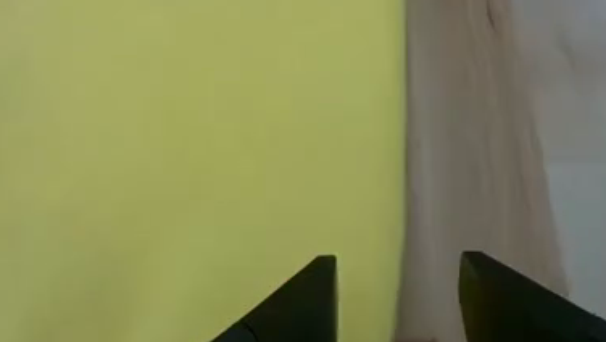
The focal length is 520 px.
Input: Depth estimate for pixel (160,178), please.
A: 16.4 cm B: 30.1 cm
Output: A
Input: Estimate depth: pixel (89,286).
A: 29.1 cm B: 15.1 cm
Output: B
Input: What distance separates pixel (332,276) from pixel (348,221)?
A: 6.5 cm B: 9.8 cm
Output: A
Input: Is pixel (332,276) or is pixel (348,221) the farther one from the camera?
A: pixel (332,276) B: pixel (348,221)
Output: B
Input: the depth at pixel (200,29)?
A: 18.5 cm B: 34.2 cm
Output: A
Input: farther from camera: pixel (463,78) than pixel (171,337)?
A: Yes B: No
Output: A
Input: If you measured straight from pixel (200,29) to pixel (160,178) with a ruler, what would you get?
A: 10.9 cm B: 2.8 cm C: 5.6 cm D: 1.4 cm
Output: C
